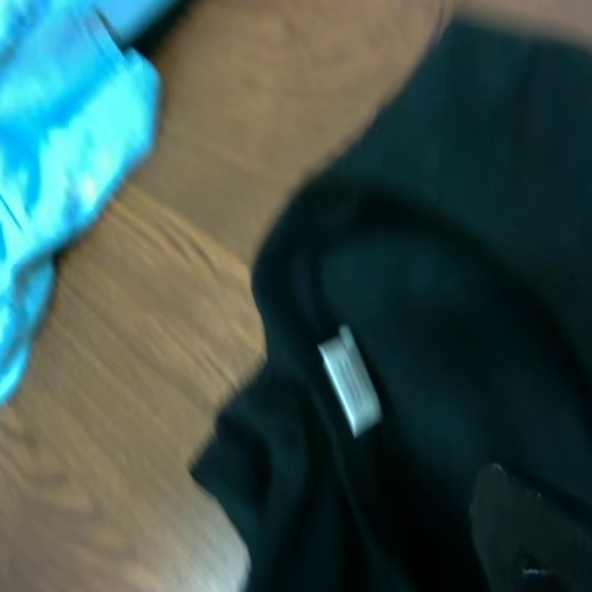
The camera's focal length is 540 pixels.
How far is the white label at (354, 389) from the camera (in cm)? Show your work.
Real span ≈ 4.1 cm
Opposite edges: (334, 339), (369, 426)
Span in the image = √((369 − 334)² + (426 − 339)²) = 94 px
Depth = focal length × real span / span in the image = 540 × 4.1 / 94 = 23.6 cm
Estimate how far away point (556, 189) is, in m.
0.22
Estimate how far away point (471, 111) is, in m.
0.24
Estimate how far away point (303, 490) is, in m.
0.23
